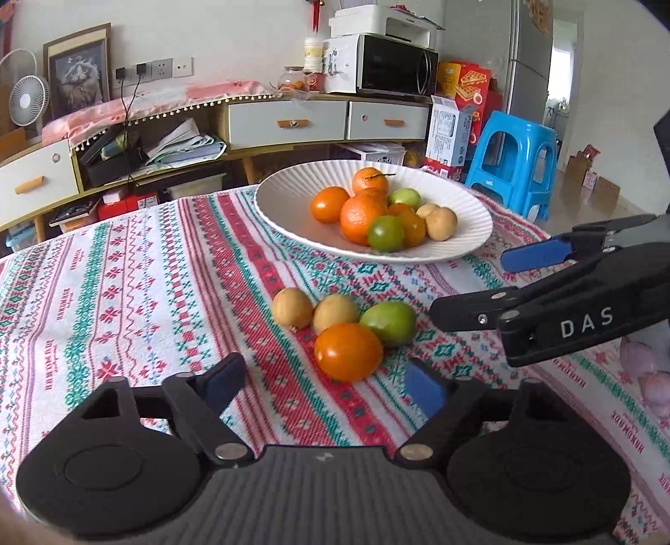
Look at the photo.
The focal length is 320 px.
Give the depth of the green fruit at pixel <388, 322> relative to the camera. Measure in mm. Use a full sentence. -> In this image, the depth of the green fruit at pixel <388, 322> is roughly 175 mm.
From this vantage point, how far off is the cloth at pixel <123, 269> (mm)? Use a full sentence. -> The estimated depth of the cloth at pixel <123, 269> from the camera is 224 mm.
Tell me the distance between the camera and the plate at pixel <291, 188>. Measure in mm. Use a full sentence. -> The estimated depth of the plate at pixel <291, 188> from the camera is 302 mm.
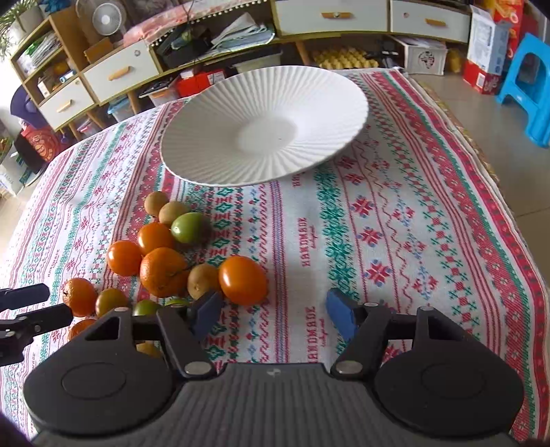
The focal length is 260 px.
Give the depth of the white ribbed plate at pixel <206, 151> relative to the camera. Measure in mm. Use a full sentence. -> In this image, the depth of the white ribbed plate at pixel <206, 151> is roughly 243 mm.
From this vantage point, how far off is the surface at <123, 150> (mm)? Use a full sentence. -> The estimated depth of the surface at <123, 150> from the camera is 324 mm.
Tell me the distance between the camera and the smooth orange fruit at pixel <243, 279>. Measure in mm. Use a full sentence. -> The estimated depth of the smooth orange fruit at pixel <243, 279> from the camera is 160 mm.
